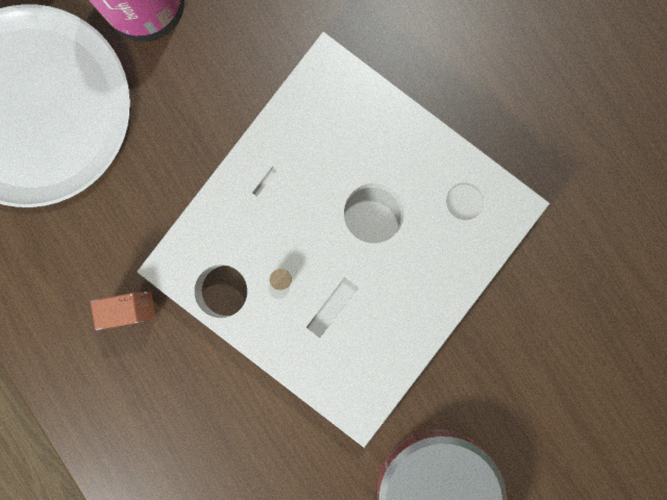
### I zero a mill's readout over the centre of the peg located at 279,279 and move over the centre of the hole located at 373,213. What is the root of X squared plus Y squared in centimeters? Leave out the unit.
7.6

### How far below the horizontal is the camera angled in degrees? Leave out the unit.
88

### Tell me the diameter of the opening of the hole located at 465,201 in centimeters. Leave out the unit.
2.6

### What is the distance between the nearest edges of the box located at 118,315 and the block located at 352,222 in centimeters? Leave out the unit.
0.9

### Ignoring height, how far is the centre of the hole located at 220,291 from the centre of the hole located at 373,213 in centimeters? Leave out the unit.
11.5

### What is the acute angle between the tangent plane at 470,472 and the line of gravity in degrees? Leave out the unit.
90

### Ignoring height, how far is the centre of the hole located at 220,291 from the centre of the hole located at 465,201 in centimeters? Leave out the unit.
17.5

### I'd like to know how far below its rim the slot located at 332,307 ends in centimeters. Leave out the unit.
0.9

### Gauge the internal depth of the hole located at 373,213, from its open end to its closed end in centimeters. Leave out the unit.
2.4

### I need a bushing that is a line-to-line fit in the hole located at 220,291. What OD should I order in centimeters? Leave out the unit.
3.6

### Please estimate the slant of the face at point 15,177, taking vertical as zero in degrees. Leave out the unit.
90

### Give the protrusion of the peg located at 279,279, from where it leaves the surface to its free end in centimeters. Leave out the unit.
1.4

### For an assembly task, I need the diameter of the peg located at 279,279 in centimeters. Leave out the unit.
1.4

